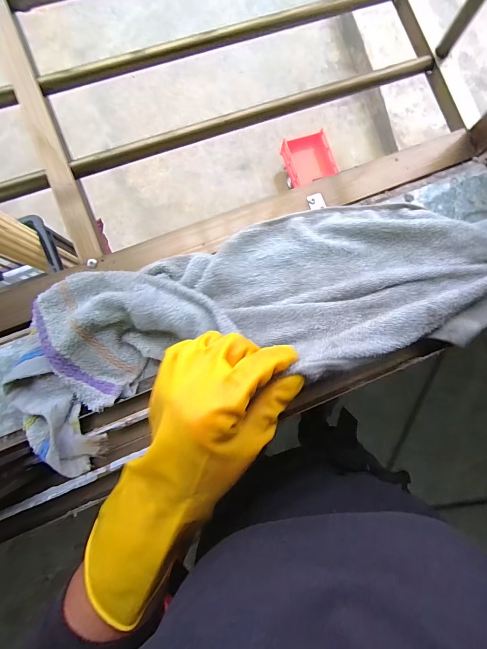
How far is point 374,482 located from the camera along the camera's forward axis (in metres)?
0.336

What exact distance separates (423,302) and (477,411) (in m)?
1.370

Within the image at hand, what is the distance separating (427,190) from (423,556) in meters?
0.374

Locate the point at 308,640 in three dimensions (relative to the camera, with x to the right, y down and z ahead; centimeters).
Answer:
(3.3, 15.7, 16.2)

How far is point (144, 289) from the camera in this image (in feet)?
1.104

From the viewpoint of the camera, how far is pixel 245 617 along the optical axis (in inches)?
6.97

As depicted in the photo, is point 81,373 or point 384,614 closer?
point 384,614

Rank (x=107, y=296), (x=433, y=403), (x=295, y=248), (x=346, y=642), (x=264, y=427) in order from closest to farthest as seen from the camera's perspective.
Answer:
(x=346, y=642) → (x=264, y=427) → (x=107, y=296) → (x=295, y=248) → (x=433, y=403)

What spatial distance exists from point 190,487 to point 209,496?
17 mm

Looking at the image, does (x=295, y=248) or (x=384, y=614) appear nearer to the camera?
(x=384, y=614)

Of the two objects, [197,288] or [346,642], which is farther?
[197,288]

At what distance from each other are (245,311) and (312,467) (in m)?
0.198

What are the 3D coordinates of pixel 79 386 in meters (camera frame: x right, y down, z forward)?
(-0.151, 0.058, 0.324)

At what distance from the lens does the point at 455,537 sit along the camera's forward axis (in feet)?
0.612

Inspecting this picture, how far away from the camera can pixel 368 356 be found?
0.251m

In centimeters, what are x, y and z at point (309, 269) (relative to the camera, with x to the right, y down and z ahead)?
(7.6, -6.1, 35.1)

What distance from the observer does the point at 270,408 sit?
0.222m

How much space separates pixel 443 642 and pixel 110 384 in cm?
30.4

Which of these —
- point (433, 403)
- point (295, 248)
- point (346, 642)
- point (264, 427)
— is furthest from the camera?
point (433, 403)

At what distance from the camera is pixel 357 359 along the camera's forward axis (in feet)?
0.812

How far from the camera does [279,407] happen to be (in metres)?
0.224

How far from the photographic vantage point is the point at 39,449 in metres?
0.308

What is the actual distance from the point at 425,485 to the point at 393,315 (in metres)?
1.332
